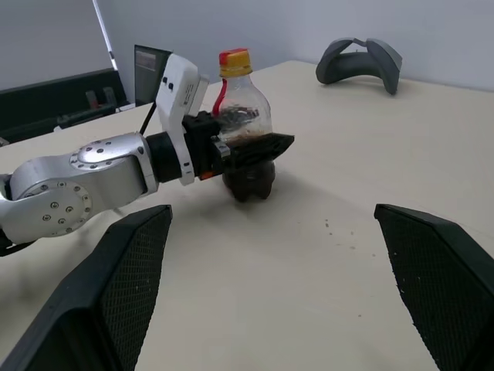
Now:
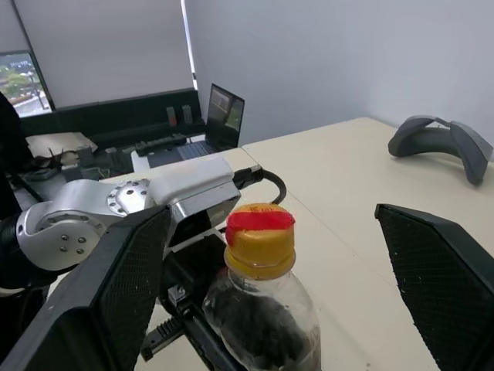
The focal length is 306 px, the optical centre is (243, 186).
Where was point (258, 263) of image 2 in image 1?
moved
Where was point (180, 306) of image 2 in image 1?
moved
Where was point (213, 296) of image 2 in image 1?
moved
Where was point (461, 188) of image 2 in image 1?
[383, 98]
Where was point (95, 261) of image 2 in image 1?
on the gripper
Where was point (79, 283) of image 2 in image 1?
on the gripper
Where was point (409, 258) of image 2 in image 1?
on the gripper
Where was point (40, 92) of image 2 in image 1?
out of view
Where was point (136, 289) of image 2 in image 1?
on the gripper
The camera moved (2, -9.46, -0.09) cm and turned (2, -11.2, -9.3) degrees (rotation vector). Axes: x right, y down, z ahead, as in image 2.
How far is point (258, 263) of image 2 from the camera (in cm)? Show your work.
Same point in image 1: it moved, so can't triangulate
Estimated depth ≈ 11.6 cm
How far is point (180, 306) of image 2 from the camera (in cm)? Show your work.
Same point in image 1: it moved, so can't triangulate
Estimated depth ≈ 15.8 cm
